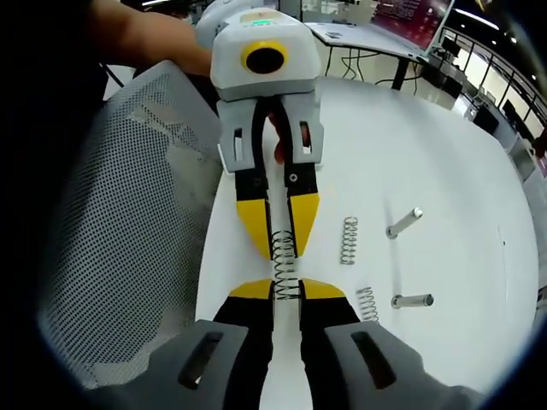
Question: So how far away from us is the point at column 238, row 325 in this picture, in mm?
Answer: It's roughly 60 mm from the lens.

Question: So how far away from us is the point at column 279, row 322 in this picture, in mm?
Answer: It's roughly 150 mm from the lens.

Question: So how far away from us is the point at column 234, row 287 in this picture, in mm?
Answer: It's roughly 168 mm from the lens.

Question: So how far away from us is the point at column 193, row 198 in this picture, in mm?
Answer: It's roughly 219 mm from the lens.

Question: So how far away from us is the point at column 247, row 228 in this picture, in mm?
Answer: It's roughly 128 mm from the lens.

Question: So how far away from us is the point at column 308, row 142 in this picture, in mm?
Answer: It's roughly 131 mm from the lens.

